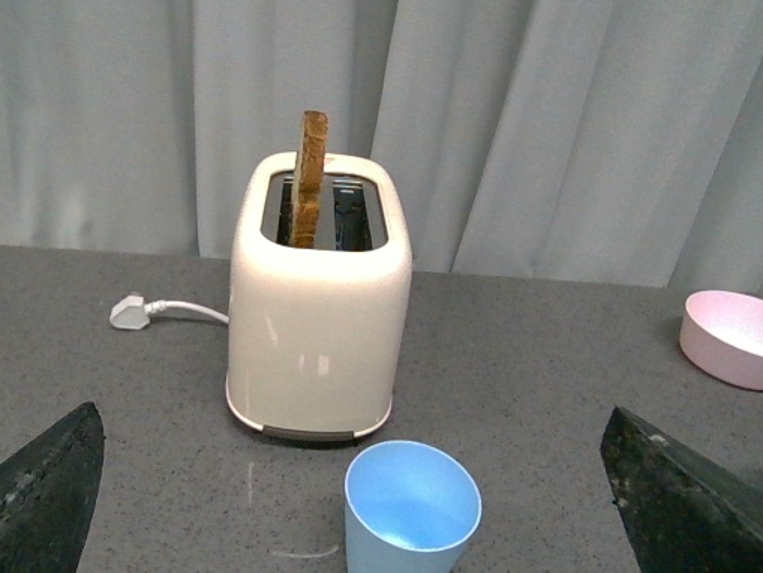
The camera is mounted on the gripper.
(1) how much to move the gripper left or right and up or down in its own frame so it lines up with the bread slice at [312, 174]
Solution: It's 0.3 centimetres right and 4.9 centimetres down.
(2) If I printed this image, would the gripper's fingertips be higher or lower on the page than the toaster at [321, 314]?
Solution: The gripper's fingertips are lower in the image.
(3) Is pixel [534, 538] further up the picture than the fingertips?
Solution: No.
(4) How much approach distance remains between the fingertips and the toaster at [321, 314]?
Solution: About 27.7 centimetres along the axis.
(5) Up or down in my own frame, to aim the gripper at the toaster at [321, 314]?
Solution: It's down.
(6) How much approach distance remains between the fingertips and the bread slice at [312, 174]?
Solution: About 30.8 centimetres along the axis.
